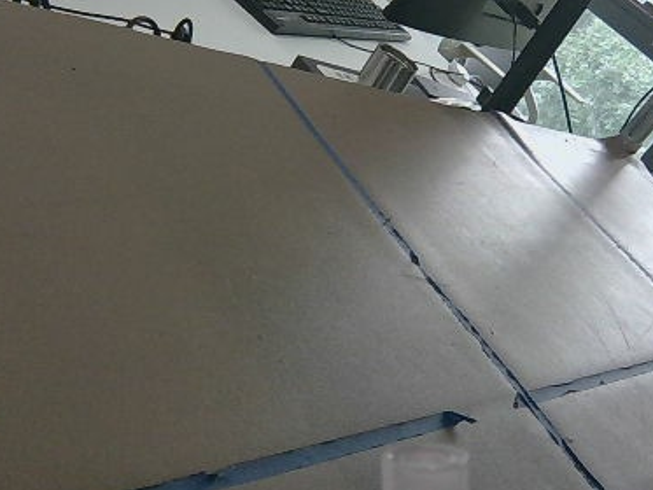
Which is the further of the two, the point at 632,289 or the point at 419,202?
the point at 632,289

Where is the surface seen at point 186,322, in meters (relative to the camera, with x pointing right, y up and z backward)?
(-0.073, -0.041, -0.434)

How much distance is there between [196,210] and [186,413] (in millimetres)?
165

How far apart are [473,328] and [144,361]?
10.93 inches

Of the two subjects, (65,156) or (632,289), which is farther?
(632,289)

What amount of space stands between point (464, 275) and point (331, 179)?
0.434 ft

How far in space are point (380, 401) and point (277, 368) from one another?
0.07m

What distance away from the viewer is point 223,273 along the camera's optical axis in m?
0.48

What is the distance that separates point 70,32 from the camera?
0.60 metres

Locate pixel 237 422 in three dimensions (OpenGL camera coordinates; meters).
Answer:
(-0.042, -0.085, -0.399)

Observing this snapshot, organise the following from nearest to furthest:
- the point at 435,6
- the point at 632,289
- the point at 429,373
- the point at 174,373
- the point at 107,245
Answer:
the point at 174,373
the point at 107,245
the point at 429,373
the point at 632,289
the point at 435,6

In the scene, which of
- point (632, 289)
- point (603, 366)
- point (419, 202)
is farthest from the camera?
point (632, 289)

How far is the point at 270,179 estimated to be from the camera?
0.60 meters

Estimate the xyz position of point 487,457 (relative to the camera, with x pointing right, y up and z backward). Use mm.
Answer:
(95, -125, -484)

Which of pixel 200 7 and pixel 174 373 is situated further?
pixel 200 7

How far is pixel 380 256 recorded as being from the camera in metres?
0.60

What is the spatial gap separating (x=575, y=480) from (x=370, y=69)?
1.917ft

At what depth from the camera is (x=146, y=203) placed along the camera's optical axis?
1.623 feet

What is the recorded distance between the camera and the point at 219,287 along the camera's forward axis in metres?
0.47

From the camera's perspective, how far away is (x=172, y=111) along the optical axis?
598 millimetres

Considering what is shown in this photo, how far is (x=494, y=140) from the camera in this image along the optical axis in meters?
0.98

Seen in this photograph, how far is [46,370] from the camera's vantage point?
363mm

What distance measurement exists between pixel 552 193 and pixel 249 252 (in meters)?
0.54
